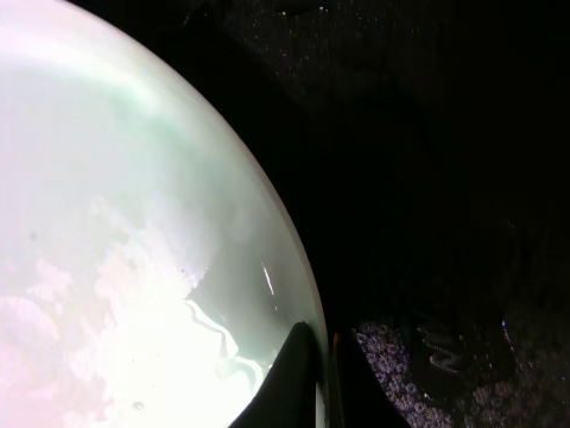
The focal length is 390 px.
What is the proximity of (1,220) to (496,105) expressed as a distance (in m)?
0.137

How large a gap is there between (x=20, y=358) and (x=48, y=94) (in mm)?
79

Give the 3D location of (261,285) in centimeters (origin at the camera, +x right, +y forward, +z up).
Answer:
(-0.6, 10.6, -2.0)

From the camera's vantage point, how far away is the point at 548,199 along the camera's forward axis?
0.091 m

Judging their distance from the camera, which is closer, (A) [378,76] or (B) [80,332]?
(A) [378,76]

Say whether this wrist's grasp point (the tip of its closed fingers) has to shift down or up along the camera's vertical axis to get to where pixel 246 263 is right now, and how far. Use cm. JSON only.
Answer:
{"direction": "up", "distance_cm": 2.1}

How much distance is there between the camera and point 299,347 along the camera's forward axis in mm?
80

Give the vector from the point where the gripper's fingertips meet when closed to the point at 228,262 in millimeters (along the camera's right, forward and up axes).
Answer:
(-22, 11, 21)

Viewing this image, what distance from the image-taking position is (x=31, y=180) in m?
0.111

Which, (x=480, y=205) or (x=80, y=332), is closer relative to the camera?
(x=480, y=205)

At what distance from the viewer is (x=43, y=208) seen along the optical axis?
112mm

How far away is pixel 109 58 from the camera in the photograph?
0.101 m

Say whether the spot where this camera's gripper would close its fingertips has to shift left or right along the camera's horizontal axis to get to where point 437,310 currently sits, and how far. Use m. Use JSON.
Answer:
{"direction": "right", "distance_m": 0.034}

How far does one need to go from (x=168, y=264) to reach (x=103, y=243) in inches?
0.75

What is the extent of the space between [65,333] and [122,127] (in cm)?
6.3

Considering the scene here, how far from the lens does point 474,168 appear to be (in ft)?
0.304

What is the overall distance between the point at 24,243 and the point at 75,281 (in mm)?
18

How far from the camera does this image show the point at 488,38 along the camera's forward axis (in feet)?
0.286

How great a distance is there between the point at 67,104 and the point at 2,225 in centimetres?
4.0

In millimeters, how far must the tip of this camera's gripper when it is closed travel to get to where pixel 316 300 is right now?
14

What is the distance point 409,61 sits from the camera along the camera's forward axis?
91mm

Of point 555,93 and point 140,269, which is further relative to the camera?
point 140,269

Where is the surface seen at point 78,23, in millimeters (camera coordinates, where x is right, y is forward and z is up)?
(-52, 101, 48)

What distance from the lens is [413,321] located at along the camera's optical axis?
102 millimetres

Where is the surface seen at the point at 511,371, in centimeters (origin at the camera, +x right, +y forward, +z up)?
(6.1, 9.9, -4.3)
